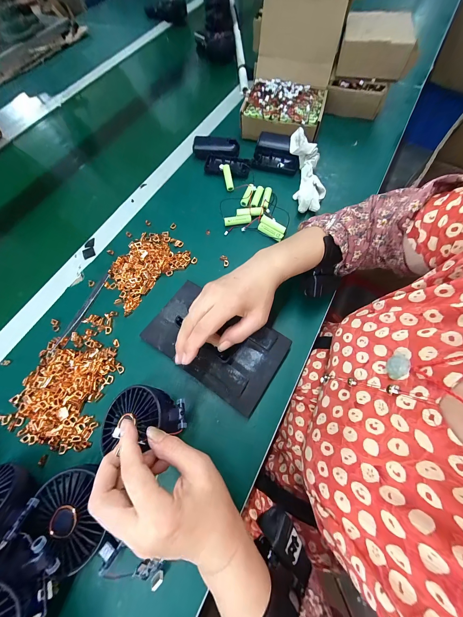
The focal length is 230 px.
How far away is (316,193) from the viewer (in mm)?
439

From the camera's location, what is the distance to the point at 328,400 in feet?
0.880

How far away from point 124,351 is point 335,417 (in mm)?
295

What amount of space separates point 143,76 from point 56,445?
64.86 inches

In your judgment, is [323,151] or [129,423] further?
[323,151]

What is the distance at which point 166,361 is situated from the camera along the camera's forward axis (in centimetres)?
33.4

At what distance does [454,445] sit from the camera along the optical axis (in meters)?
0.155

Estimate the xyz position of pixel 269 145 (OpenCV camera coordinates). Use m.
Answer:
(0.081, -0.343, 0.476)

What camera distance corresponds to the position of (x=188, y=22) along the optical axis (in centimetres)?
82.9

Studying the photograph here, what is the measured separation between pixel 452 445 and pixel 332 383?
0.407 ft

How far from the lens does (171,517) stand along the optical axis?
168mm

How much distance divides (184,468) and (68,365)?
0.783 ft

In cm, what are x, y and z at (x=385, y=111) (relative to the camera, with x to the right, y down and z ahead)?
(35.7, -45.7, 52.6)

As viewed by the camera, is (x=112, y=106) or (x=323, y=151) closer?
(x=323, y=151)

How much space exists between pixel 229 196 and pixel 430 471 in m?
0.474

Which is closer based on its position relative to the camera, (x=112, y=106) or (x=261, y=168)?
(x=261, y=168)

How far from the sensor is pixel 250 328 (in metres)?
0.258

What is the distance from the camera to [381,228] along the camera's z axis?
300 millimetres

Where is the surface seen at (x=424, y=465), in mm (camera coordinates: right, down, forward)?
(141, 115, 166)

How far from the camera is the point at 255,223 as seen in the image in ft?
1.366

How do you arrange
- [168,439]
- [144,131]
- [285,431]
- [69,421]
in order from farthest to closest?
[144,131] > [285,431] > [69,421] > [168,439]

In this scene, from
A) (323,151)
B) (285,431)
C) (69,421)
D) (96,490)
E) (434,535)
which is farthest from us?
(323,151)

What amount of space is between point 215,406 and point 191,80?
1.460 metres
